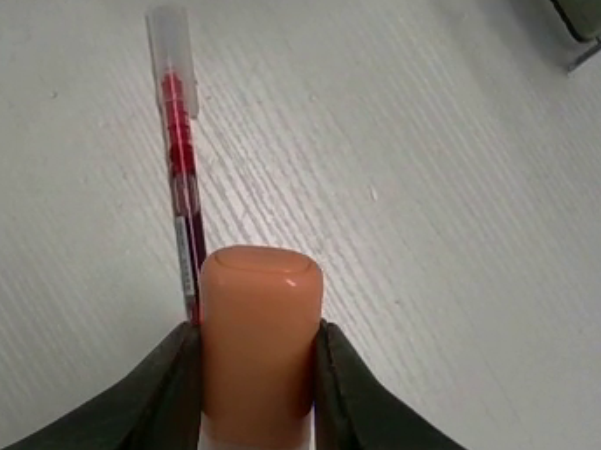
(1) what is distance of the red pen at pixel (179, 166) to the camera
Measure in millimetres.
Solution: The depth is 259 mm.
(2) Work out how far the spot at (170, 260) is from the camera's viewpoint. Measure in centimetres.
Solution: 25.9 cm, roughly.
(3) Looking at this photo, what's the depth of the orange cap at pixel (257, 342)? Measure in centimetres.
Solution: The depth is 12.9 cm.
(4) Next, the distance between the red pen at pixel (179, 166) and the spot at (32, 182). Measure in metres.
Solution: Looks like 0.055 m.
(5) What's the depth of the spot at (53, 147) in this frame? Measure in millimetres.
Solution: Its depth is about 258 mm.
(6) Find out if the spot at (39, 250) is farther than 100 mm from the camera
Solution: Yes.
